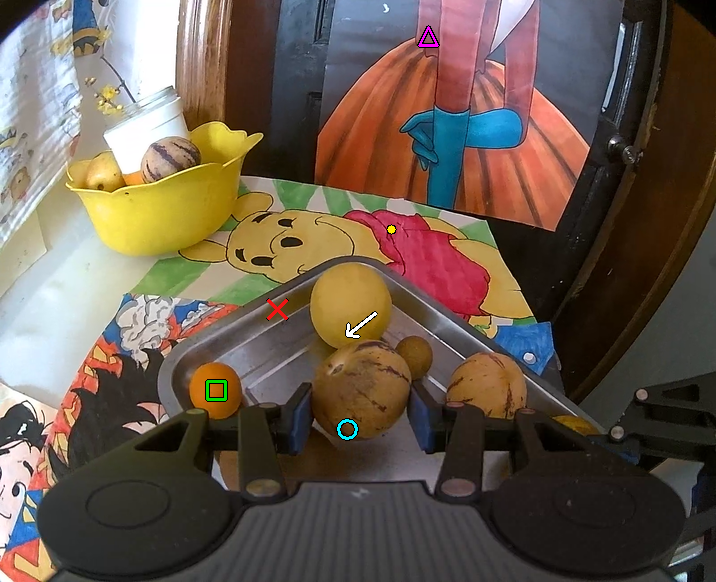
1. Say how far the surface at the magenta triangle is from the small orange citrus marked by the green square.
646 millimeters
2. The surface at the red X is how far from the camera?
250 millimeters
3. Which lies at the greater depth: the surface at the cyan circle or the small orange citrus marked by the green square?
the small orange citrus marked by the green square
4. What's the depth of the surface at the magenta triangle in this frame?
447 millimeters
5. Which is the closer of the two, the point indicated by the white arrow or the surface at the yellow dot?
the point indicated by the white arrow
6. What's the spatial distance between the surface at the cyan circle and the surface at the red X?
139 millimeters
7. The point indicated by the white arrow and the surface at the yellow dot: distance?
217 millimeters
